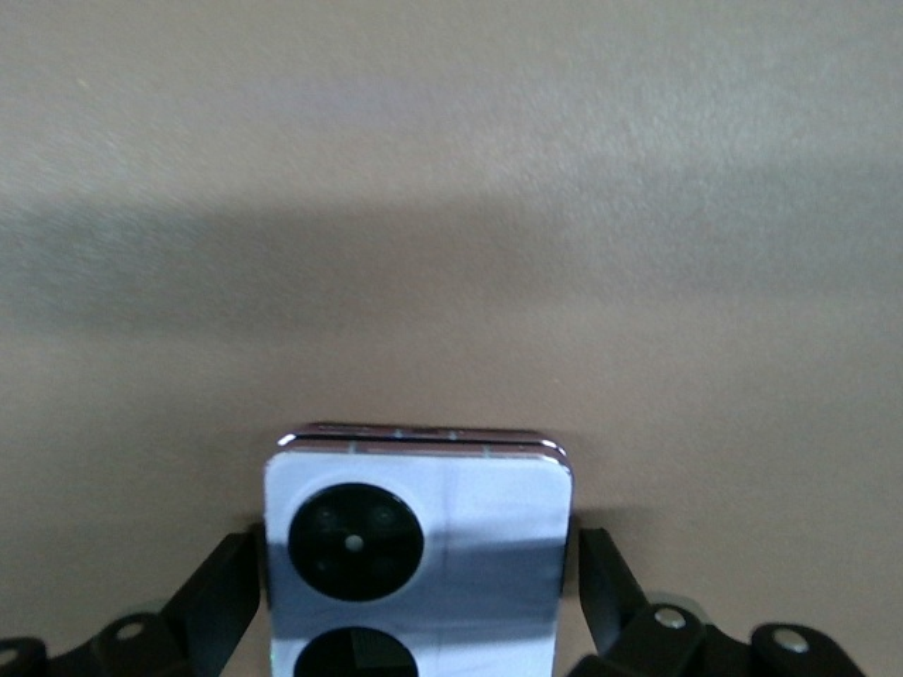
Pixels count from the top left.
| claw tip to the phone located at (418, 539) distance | 4 cm |
